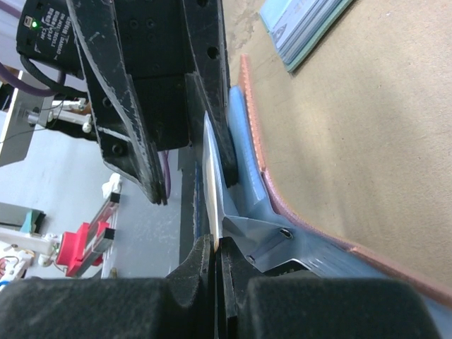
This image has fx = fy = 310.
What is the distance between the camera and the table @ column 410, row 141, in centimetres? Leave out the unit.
20.4
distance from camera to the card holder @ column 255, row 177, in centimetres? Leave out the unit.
13.8
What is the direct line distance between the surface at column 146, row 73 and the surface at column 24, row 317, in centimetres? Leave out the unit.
18.1
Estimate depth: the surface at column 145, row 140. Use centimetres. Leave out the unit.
14.5
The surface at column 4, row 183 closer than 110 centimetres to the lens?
no
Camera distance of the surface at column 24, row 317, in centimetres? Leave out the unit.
3.0
